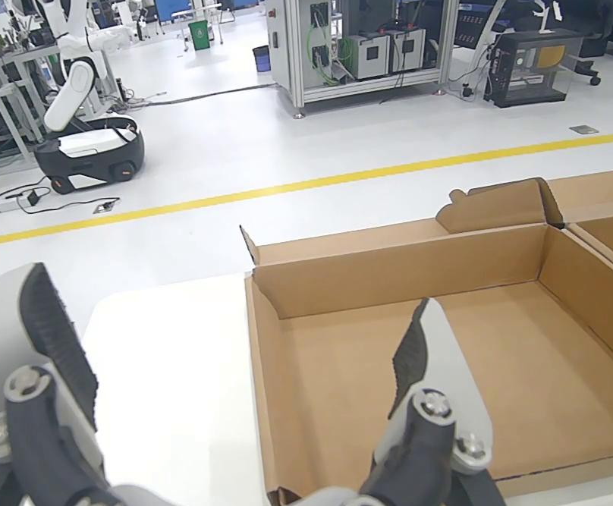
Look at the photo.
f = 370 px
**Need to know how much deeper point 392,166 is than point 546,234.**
1.80 m

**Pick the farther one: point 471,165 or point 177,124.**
Point 177,124

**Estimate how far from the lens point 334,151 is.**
2.45 m

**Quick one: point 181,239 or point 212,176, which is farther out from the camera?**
Point 212,176

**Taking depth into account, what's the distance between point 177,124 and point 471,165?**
2.34 m

